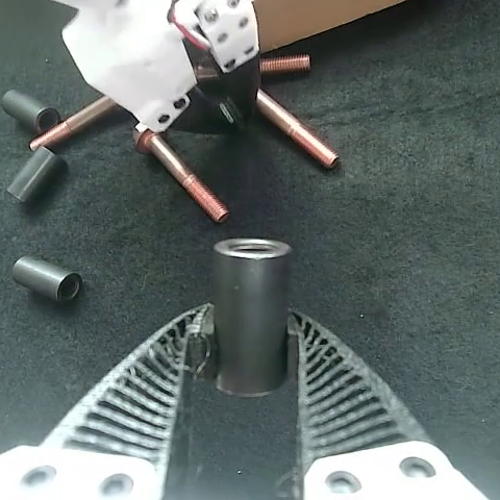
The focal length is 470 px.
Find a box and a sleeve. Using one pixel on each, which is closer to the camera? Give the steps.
Box: pixel (316, 16), depth: about 25.9 cm
Sleeve: pixel (249, 281), depth: about 11.3 cm
Comparison: 11.3 < 25.9
Closer to the camera: sleeve
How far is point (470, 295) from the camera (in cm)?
21.6
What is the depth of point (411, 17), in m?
0.266
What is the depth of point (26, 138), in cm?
31.4
